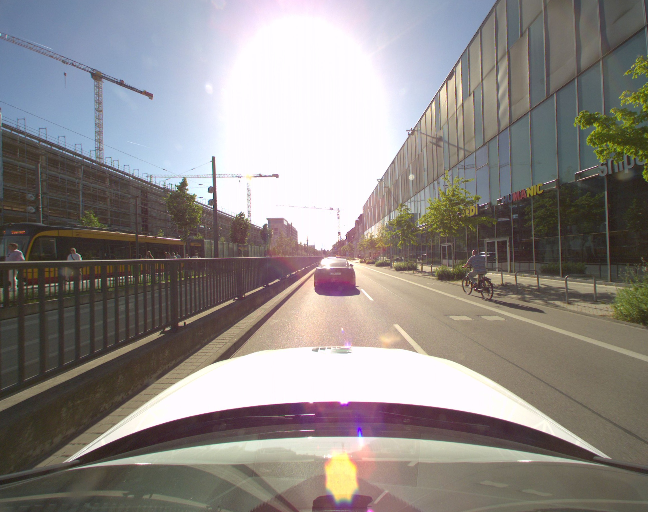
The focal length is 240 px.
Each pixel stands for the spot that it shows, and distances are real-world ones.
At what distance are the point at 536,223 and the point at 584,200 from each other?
8.87 ft

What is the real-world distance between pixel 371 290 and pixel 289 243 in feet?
149

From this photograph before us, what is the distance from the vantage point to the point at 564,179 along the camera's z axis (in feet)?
37.7

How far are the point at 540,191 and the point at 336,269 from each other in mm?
11519

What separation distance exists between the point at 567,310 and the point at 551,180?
8.84 m

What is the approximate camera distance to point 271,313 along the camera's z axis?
6320 mm

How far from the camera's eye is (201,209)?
15436 millimetres

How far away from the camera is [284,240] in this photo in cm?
4595

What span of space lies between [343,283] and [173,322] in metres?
7.69

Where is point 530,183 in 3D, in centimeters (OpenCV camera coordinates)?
(1123, -387, 1345)

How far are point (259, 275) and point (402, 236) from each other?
63.9 feet

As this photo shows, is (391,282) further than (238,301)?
Yes

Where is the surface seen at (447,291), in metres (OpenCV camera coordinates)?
(5.12, 1.57, 10.39)

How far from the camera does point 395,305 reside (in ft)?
24.5

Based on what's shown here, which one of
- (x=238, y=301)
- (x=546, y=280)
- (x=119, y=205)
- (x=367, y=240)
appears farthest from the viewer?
(x=119, y=205)

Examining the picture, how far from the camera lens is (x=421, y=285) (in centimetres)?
1237

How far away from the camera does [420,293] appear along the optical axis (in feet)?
32.5

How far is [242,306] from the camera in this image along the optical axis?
559cm

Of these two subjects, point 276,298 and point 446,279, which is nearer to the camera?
point 276,298

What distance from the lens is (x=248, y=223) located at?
2521cm

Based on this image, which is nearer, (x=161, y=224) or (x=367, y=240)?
(x=367, y=240)

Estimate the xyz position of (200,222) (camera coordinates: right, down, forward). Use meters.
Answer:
(-8.14, -2.03, 15.39)

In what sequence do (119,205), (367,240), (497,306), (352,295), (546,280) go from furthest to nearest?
1. (119,205)
2. (367,240)
3. (546,280)
4. (352,295)
5. (497,306)
